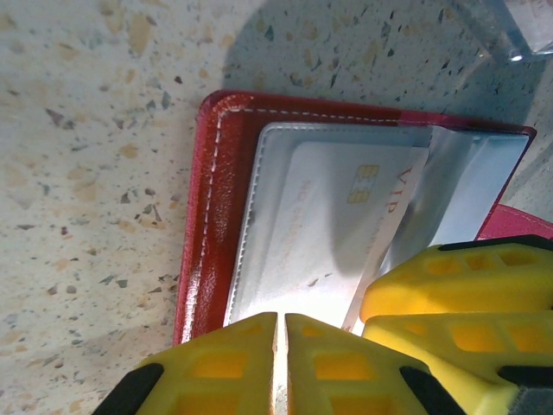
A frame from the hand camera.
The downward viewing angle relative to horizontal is 44 degrees.
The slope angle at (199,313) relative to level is 11 degrees.
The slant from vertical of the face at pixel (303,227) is 89 degrees.
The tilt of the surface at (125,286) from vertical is 90 degrees.
